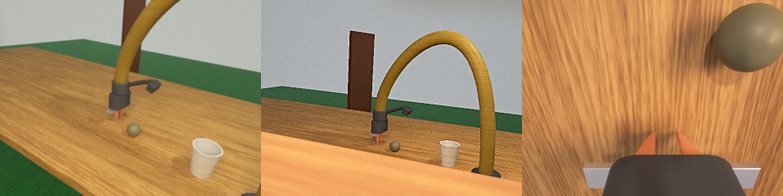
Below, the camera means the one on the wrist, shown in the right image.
the ball @ (750,38) camera range:
9.2 centimeters
greater camera distance (the spot at (557,1), the spot at (721,120)):
the spot at (721,120)
depth reading for the spot at (537,65):
14.2 centimeters
the spot at (554,18) camera distance:
12.6 centimeters
Distance (the spot at (557,1), the ball @ (750,38)):
13.3 centimeters
dist the spot at (740,96) to the spot at (705,127):
4.3 centimeters
